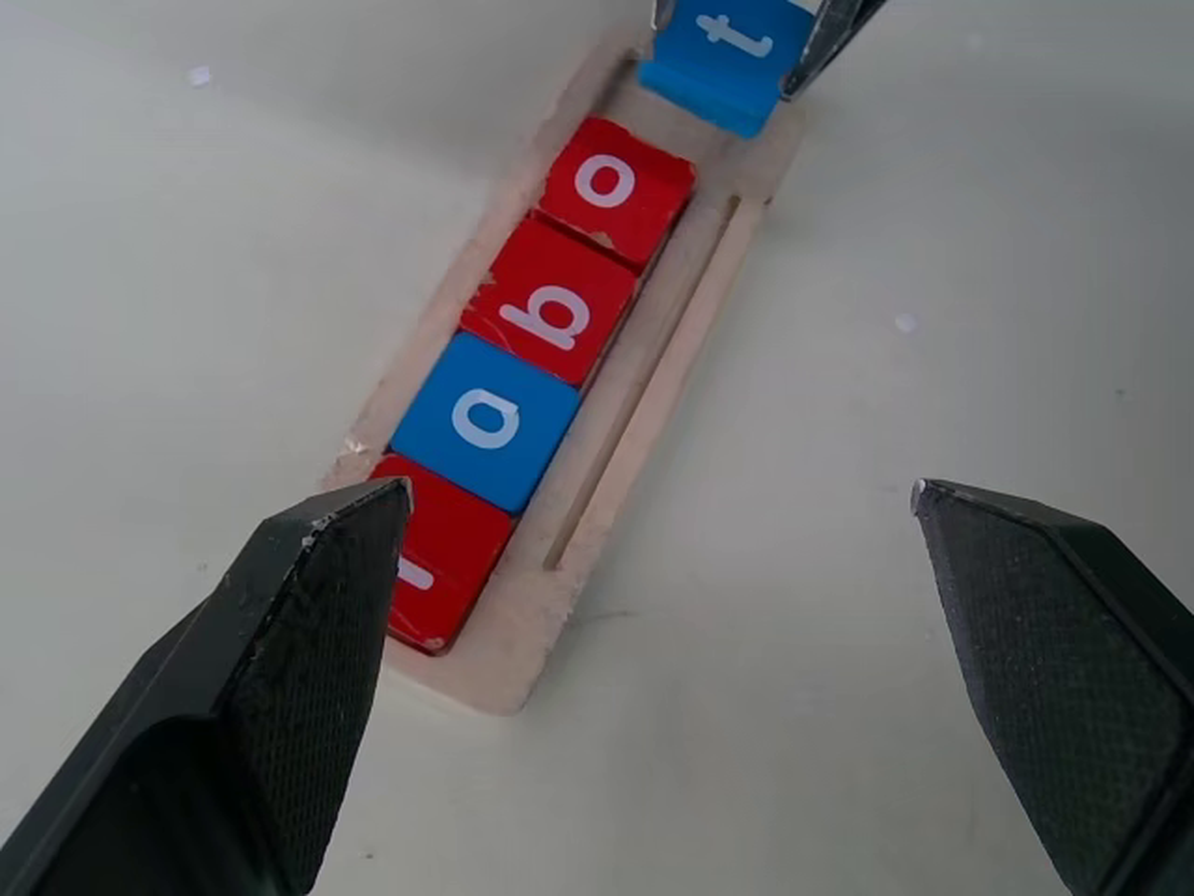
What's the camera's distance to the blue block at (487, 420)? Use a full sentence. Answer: Relative to the camera, the blue block at (487, 420) sits at a depth of 15.6 centimetres.
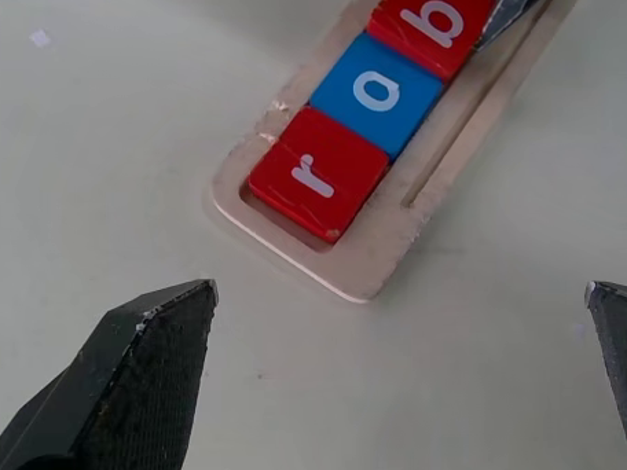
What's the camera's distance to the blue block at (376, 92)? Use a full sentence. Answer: Relative to the camera, the blue block at (376, 92) sits at a depth of 16.3 centimetres.
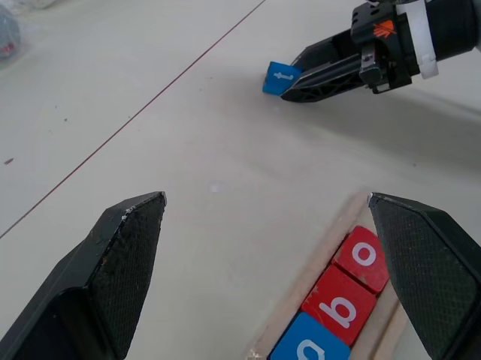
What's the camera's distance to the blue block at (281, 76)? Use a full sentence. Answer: Relative to the camera, the blue block at (281, 76) sits at a depth of 24.8 centimetres.
